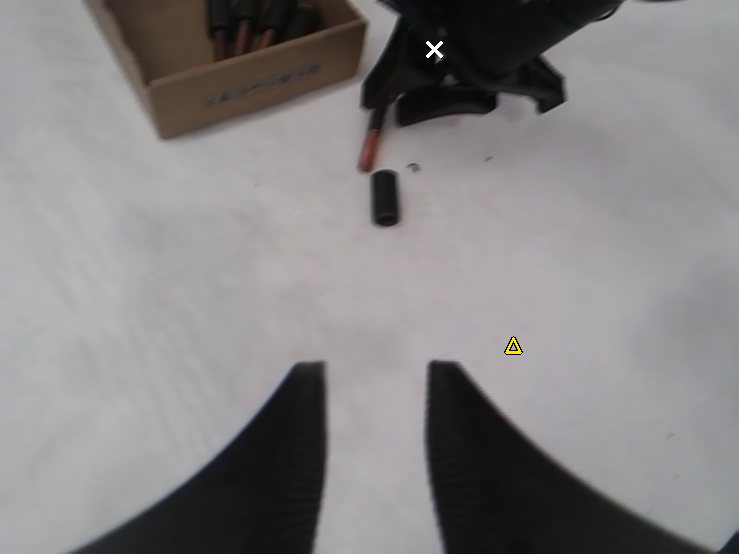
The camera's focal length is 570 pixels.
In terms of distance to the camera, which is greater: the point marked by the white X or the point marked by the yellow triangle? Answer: the point marked by the yellow triangle
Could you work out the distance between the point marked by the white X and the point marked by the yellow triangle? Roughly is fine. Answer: 18cm
